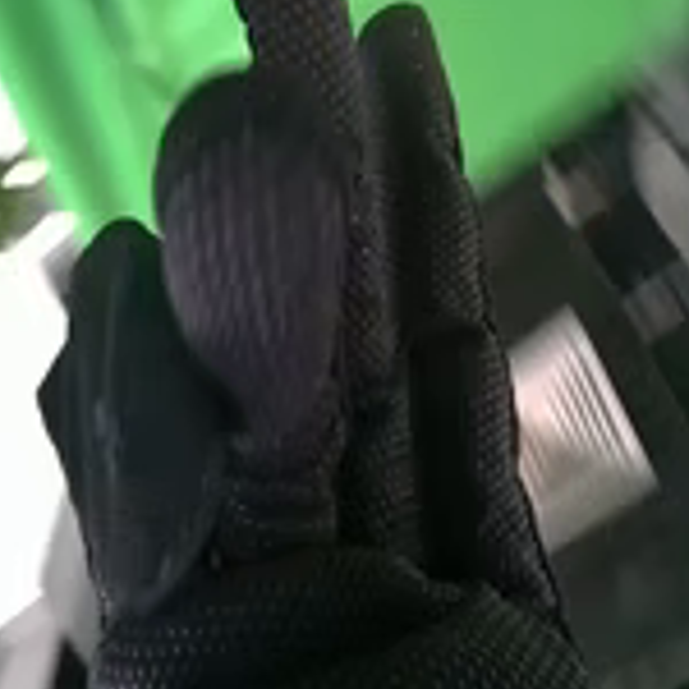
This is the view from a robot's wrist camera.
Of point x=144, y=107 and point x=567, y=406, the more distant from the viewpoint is point x=567, y=406.
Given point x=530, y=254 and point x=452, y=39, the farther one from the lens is point x=530, y=254.
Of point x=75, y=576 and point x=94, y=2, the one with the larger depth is point x=75, y=576.
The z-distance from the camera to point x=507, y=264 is 2.7 metres.
